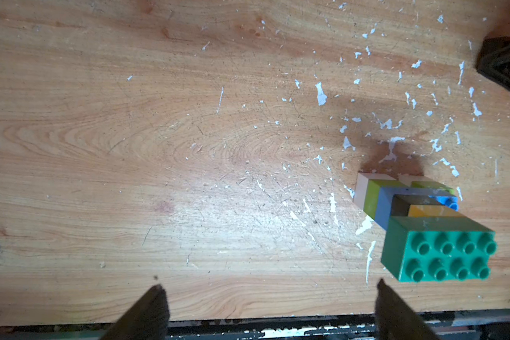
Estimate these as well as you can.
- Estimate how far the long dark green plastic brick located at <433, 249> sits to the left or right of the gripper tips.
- Right 9.9 cm.
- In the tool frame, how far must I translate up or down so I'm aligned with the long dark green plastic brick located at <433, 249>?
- Down 3.1 cm.
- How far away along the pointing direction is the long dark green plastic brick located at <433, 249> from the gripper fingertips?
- Approximately 5.1 cm.
